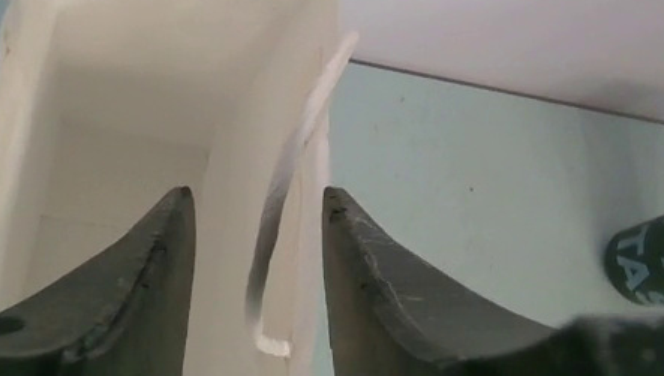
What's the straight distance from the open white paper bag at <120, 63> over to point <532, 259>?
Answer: About 382 mm
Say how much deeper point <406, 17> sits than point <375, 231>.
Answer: About 360 mm
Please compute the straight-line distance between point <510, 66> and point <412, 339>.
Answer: About 520 mm
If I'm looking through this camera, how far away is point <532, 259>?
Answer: About 567 mm
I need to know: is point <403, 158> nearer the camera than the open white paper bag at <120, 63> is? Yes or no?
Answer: No
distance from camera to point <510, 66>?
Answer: About 554 mm
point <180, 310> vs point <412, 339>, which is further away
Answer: Point <180, 310>
